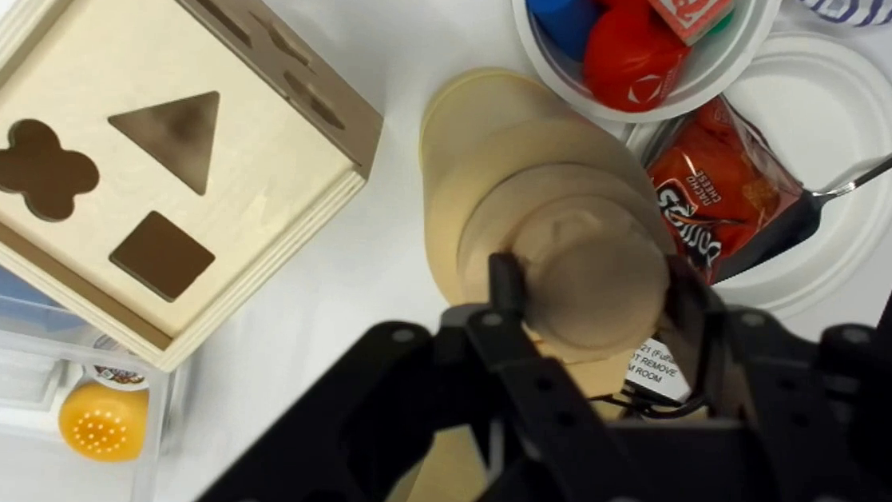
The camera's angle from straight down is 24 deg.
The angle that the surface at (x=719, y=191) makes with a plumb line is 86 deg.
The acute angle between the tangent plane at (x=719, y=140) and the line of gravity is 48 deg.
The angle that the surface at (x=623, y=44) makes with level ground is 40 deg.
